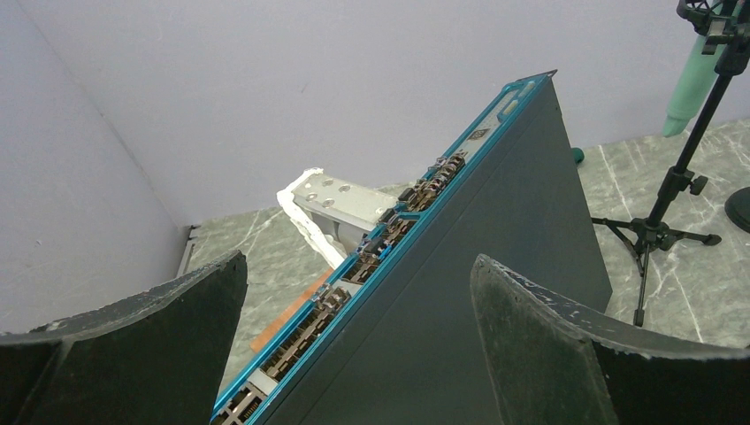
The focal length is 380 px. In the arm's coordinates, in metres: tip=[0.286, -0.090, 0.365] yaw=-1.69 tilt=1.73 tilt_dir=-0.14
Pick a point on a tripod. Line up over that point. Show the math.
Tripod: pixel (725, 30)
Spot straight below the gripper: (386, 377)
Gap right in the image ≈ 0.321 m
Gap up in the image ≈ 0.271 m
Image right, in the arm's axes = (cos(yaw), sin(yaw)) = (cos(-1.69), sin(-1.69)) = (-0.119, -0.993)
Image up, in the arm's axes = (-sin(yaw), cos(yaw)) = (0.993, -0.119)
Move = gap right · image right + gap up · image up = 0.321 · (-0.119, -0.993) + 0.271 · (0.993, -0.119) = (0.231, -0.351) m
New position = tip + move = (0.286, -0.090) + (0.231, -0.351) = (0.517, -0.441) m
Length of the move = √(0.231² + (-0.351)²) = 0.420 m
Lined up to begin with (within 0.02 m)? 0.420 ≥ 0.02, so no
